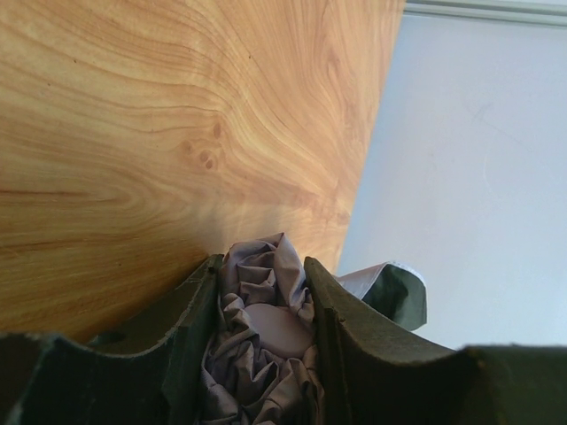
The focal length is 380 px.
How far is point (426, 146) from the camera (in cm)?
79.2
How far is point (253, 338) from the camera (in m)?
0.111
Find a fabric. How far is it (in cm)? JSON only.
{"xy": [261, 387], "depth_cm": 10.3}
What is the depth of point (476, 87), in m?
0.768
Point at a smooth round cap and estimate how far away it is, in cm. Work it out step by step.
Pixel: (284, 336)
Opposite edges: (247, 306), (303, 351)
Size in the image = sqrt((303 - 247)**2 + (351 - 306)**2) = 72 px
Physical size ~ 2.2 cm
Distance from the camera = focal length * physical size / size in the image = 380 * 2.2 / 72 = 11.6 cm
